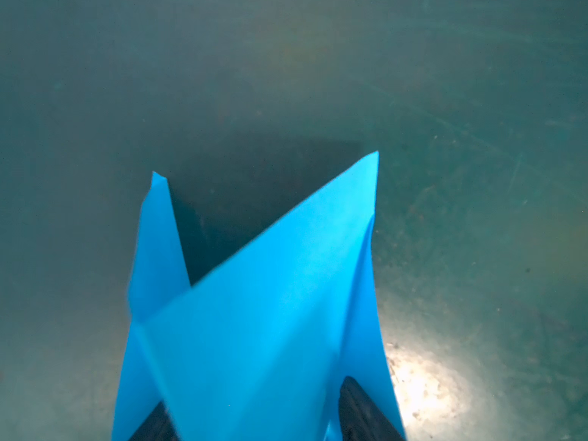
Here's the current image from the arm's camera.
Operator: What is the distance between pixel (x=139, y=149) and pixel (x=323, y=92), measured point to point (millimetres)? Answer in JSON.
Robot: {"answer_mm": 79}
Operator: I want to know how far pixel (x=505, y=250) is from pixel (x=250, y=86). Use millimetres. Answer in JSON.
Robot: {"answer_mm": 116}
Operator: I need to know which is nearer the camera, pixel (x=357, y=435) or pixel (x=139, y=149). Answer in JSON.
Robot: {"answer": "pixel (x=357, y=435)"}
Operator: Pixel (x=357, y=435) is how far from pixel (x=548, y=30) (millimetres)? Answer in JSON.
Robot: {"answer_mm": 147}
